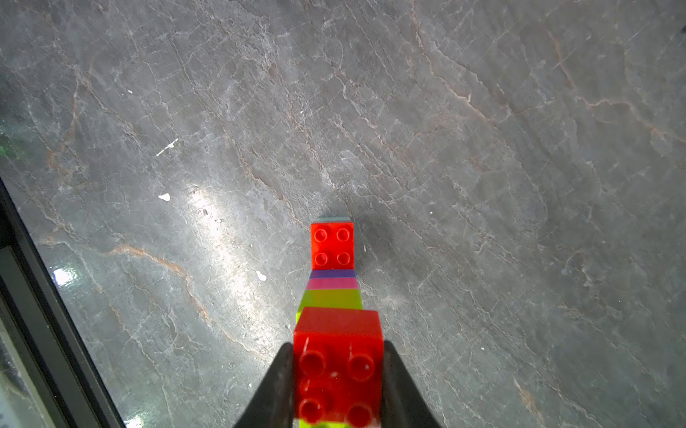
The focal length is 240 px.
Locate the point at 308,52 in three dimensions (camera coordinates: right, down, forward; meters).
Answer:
(-0.026, -0.141, 0.225)

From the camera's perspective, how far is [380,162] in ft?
0.76

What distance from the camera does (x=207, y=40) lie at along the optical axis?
225 millimetres

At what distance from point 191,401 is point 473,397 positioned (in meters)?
0.28

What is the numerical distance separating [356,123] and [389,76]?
5.1cm

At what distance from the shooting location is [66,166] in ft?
0.76

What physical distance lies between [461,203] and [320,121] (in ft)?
0.51

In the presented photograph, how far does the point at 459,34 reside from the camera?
224 millimetres

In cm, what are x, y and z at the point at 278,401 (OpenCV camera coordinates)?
(-1.6, 4.8, 6.5)

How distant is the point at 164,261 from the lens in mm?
234

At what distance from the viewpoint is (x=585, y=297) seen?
23.6 cm

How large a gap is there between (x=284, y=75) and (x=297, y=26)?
4.4 centimetres

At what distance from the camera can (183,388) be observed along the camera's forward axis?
0.24 metres

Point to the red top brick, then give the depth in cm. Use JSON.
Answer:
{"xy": [338, 370], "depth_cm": 8.3}

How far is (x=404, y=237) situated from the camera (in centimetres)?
23.3
